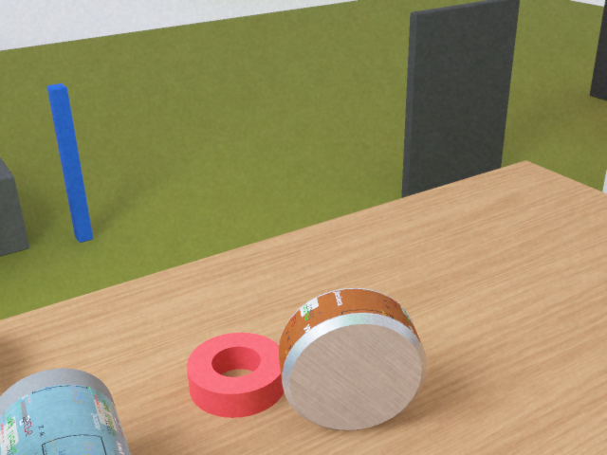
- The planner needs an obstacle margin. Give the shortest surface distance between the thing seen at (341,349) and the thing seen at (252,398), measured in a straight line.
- 0.9 cm.
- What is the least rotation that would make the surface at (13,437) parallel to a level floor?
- 35 degrees.
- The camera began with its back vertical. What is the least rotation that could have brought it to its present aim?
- 27 degrees.
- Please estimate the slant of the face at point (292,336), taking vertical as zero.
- 34 degrees.
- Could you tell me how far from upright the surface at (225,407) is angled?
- 0 degrees.
